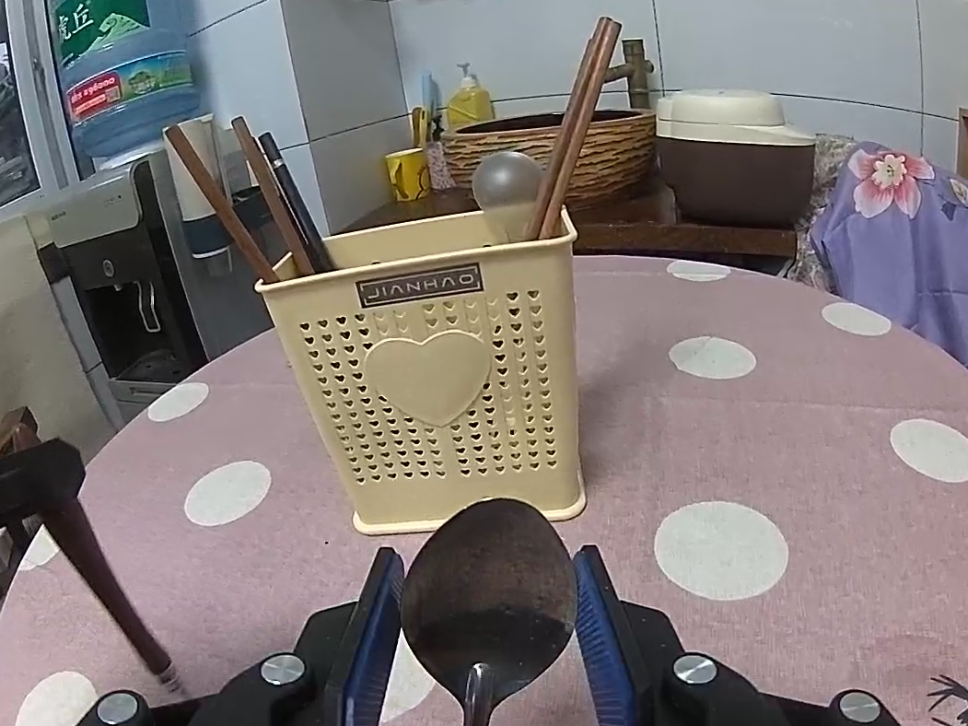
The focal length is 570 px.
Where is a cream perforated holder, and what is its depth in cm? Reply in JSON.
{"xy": [432, 387], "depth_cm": 25.9}
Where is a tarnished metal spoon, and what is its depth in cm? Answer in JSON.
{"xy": [487, 590], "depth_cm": 10.9}
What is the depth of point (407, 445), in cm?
28.4
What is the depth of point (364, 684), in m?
0.081
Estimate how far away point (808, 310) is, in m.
0.471
